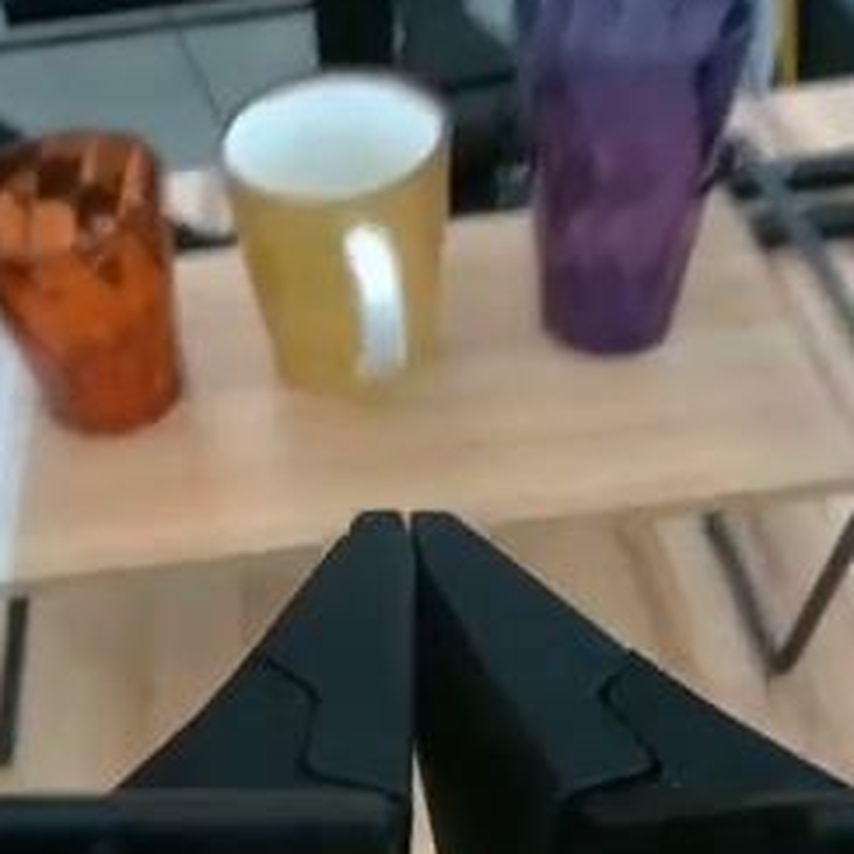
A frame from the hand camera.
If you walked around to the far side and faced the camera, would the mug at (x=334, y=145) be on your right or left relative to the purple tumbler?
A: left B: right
B
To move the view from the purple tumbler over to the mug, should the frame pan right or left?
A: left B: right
A
